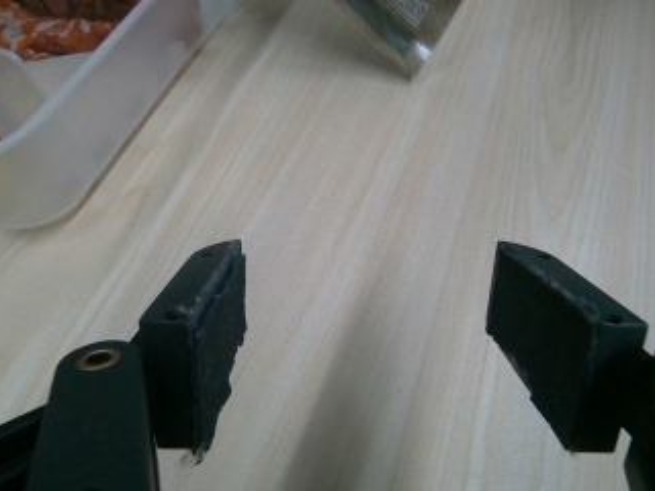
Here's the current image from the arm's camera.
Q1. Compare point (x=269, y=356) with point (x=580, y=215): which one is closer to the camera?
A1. point (x=269, y=356)

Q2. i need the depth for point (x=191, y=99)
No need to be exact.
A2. 0.22 m

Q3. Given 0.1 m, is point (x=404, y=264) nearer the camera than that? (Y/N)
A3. N

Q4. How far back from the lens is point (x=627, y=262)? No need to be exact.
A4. 0.18 m

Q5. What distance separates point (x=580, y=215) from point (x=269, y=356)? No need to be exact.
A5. 0.15 m

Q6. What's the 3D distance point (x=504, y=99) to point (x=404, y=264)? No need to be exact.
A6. 0.12 m

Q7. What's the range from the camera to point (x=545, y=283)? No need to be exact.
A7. 0.08 m

